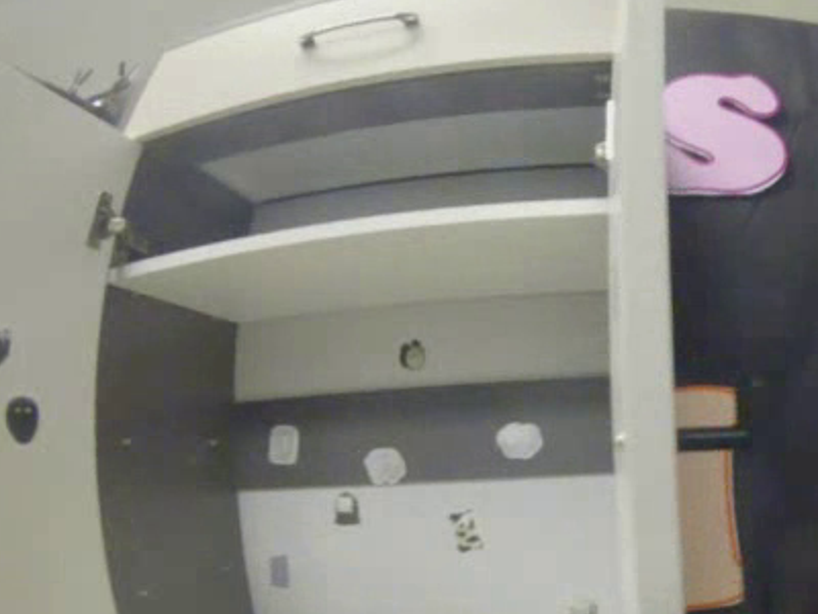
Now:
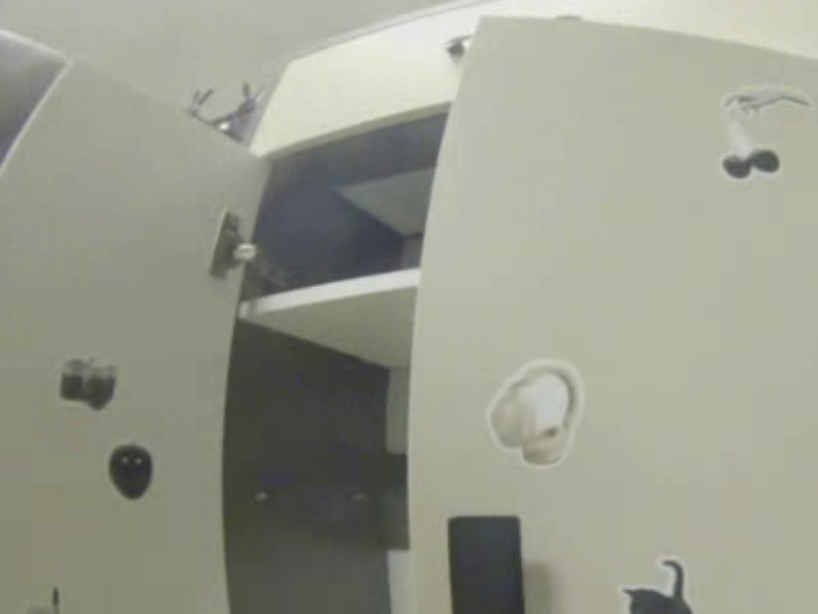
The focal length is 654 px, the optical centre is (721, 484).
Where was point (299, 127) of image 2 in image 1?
[169, 113]
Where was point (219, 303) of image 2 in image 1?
[93, 270]
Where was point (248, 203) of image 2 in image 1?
[121, 182]
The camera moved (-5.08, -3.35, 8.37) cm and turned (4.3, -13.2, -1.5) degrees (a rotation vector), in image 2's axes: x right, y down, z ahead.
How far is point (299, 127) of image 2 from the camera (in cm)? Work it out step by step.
Same point in image 1: (169, 113)
Lens distortion: too large to triangulate
Depth by eye ~ 40.8 cm
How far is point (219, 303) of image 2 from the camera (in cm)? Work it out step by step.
Same point in image 1: (93, 270)
Lens distortion: too large to triangulate
Depth by eye ~ 38.8 cm
